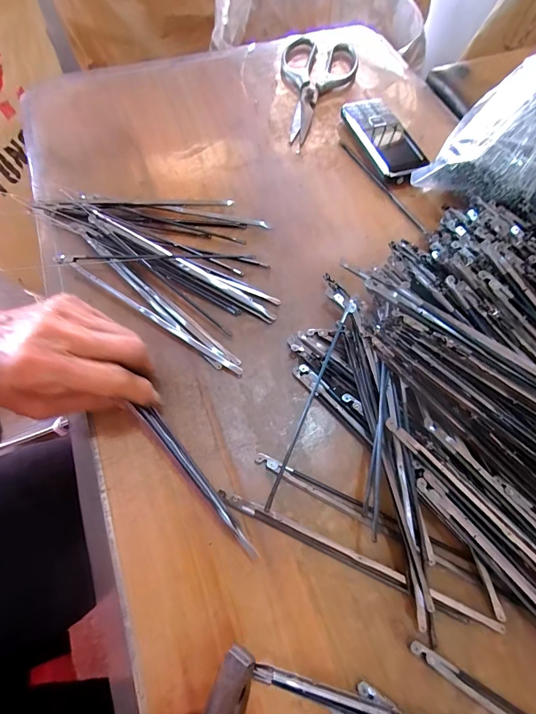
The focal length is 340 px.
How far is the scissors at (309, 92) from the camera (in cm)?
41.7
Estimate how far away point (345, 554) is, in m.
0.215
